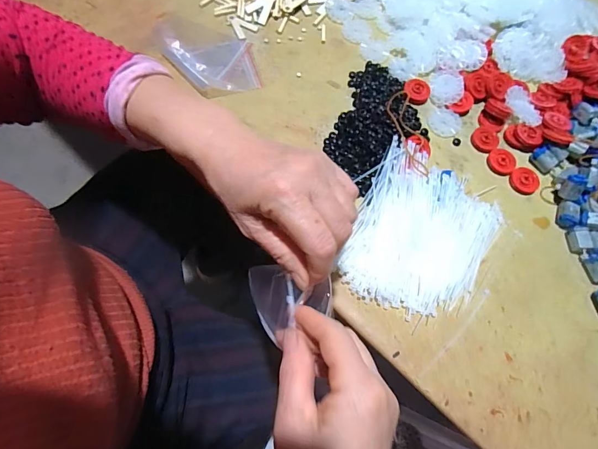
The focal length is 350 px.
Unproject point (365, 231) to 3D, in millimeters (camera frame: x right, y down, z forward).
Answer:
(69, 8, 366)

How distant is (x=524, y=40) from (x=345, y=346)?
50.2cm

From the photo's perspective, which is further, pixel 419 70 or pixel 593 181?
pixel 419 70

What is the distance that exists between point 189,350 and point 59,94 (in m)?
0.325

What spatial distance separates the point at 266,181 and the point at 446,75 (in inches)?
13.49

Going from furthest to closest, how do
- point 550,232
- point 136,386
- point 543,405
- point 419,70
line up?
point 419,70
point 550,232
point 136,386
point 543,405

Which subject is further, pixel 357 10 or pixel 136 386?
pixel 357 10

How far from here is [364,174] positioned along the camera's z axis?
1.280ft

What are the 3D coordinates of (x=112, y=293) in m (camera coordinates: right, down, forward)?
(-0.199, 0.074, 0.379)

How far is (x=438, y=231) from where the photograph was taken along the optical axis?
14.37 inches

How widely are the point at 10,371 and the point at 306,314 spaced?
0.191m

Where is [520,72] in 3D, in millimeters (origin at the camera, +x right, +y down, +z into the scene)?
(292, -200, 464)

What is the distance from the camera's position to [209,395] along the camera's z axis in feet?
1.498

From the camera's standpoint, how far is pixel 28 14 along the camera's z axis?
29.8 centimetres

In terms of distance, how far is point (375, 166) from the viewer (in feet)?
1.281

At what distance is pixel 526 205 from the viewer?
402 millimetres

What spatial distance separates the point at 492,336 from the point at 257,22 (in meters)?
0.468

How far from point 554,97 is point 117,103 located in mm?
506

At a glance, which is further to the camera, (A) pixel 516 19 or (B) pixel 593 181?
(A) pixel 516 19

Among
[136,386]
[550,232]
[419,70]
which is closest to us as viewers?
[136,386]

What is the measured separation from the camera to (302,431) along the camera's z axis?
0.612 ft

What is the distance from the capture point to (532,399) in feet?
1.043

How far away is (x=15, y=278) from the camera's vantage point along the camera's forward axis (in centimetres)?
25.0
